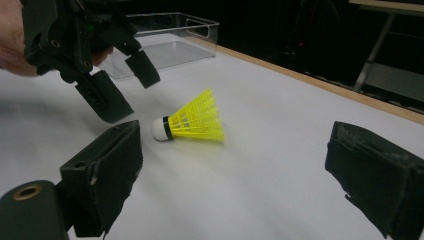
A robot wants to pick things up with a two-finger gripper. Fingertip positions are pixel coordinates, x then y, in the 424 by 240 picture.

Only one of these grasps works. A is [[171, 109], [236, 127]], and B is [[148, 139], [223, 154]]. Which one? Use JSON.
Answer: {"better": "A", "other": "misses"}

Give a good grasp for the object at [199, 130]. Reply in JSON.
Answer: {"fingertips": [[168, 110], [233, 123]]}

